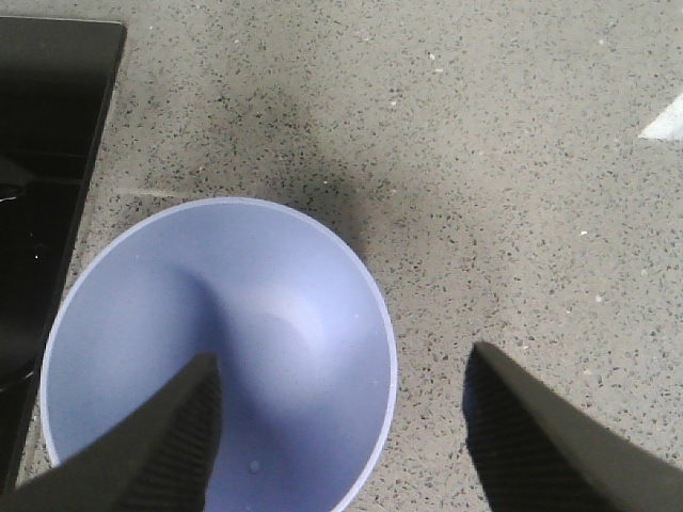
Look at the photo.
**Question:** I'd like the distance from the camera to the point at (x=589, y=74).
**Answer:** ~0.325 m.

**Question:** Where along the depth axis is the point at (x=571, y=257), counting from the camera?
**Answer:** ~0.294 m.

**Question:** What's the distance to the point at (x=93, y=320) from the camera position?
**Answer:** ~0.243 m.

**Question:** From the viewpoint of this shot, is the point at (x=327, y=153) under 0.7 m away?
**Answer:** Yep.

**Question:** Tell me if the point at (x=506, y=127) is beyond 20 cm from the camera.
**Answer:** Yep.

